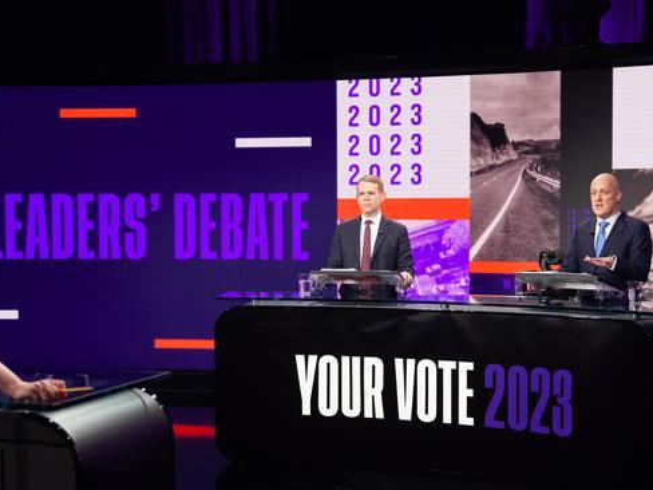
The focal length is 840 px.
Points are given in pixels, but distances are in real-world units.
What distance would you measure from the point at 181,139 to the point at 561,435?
387cm

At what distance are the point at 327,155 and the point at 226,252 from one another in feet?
3.48

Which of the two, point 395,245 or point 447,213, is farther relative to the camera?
point 447,213

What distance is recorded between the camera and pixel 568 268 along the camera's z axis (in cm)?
465

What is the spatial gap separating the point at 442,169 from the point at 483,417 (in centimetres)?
268

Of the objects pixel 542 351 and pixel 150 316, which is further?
pixel 150 316

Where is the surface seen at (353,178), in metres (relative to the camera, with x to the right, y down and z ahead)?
(0.20, -0.49, 6.23)

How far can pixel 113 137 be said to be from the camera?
6.42 m

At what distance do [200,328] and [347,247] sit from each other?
1.94 metres

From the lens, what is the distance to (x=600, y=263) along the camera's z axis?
3.93 m

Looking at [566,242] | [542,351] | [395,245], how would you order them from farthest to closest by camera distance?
[566,242] > [395,245] > [542,351]

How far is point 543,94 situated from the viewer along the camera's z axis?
19.4 feet

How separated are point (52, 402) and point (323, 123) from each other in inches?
171

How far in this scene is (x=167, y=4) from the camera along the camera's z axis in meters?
6.92

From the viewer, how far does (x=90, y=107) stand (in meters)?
6.42

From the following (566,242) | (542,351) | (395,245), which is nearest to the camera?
(542,351)

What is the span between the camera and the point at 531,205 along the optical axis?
5.98 m

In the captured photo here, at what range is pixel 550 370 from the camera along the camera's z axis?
3.61 m

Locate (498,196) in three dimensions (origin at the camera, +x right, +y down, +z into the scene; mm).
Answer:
(1215, -345, 5999)

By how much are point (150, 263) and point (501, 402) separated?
351cm

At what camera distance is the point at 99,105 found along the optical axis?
642 centimetres

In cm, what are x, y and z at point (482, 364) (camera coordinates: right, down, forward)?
(69, 53, 375)
